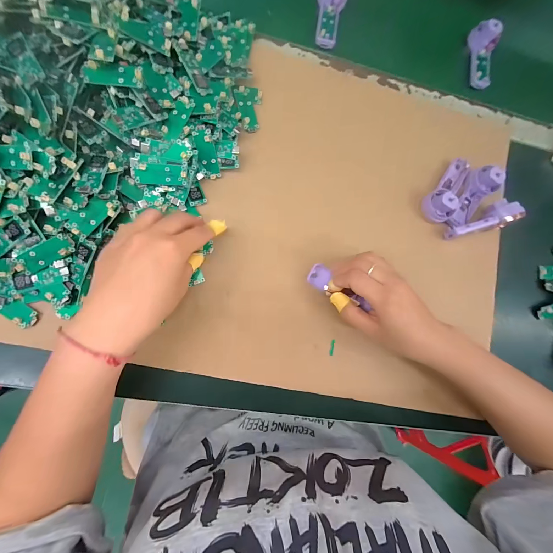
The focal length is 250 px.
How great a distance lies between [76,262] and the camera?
24.5 centimetres

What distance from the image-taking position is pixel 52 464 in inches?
7.33

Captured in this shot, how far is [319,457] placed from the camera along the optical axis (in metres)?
0.24

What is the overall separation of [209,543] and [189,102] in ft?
1.22

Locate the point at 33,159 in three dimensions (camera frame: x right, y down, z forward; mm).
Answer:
(-207, -99, 217)

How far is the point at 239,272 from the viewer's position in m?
0.29

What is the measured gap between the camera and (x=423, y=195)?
0.32m

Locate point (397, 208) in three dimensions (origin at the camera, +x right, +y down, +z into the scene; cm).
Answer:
(15.4, -8.6, 32.3)

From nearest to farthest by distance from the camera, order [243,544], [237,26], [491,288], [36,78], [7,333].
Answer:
[243,544], [36,78], [7,333], [237,26], [491,288]

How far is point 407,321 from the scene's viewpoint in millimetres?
235

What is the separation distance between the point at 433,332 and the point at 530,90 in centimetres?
98.7

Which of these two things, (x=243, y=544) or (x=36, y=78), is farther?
(x=36, y=78)

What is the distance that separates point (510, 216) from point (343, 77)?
269mm

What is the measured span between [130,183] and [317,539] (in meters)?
0.33

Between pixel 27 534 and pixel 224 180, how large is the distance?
12.91 inches

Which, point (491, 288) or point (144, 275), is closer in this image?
point (144, 275)

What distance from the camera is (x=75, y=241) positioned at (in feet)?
0.79

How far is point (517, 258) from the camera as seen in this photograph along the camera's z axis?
1.223ft

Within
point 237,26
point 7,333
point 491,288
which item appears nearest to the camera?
point 7,333

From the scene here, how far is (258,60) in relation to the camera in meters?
0.31

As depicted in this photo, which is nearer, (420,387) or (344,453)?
(344,453)

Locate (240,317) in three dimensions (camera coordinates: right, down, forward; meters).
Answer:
(-0.041, 0.046, 0.289)

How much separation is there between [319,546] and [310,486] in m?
0.04
